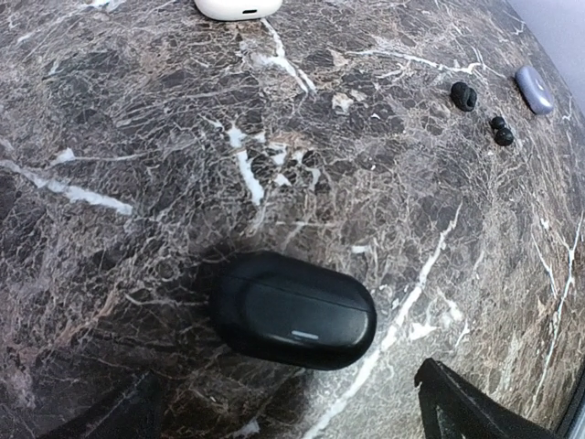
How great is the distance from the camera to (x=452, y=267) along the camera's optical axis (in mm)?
163

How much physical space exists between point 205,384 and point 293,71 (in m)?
0.160

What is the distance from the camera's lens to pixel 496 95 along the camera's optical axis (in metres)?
0.243

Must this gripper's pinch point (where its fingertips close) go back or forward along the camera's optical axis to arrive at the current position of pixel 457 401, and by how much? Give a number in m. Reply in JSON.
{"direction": "back", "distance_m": 0.026}

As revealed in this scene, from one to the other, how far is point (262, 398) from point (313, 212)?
8.4 cm

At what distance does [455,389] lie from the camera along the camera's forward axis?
0.229 ft

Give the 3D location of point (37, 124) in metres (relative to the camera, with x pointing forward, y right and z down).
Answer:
(0.110, -0.116, -0.045)

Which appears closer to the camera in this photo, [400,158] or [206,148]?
[206,148]

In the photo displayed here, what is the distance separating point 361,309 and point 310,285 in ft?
0.074

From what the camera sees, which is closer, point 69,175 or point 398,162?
point 69,175

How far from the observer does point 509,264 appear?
184 millimetres

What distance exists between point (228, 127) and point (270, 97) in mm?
30

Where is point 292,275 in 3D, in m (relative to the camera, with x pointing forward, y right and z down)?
(0.109, 0.003, 0.019)

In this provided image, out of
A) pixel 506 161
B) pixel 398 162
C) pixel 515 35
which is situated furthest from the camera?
pixel 515 35

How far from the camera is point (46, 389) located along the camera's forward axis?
0.086m

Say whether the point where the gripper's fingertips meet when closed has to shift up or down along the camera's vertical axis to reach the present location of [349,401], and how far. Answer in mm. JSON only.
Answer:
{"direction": "down", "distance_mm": 28}

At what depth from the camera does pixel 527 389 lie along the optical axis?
16.6cm

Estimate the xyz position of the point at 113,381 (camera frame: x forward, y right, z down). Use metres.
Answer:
(0.098, -0.066, 0.062)

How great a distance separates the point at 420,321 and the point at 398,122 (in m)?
0.117

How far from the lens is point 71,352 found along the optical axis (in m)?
0.095

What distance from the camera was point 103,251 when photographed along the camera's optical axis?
0.109 meters

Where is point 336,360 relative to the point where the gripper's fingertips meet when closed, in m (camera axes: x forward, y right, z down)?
(0.015, 0.017, -0.002)

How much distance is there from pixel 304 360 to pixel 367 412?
0.056 metres

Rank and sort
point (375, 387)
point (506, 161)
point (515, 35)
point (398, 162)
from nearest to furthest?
point (375, 387)
point (398, 162)
point (506, 161)
point (515, 35)

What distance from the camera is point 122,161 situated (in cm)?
12.0

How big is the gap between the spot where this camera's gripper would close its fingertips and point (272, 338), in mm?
18

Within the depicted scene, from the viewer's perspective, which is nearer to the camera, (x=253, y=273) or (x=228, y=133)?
(x=253, y=273)
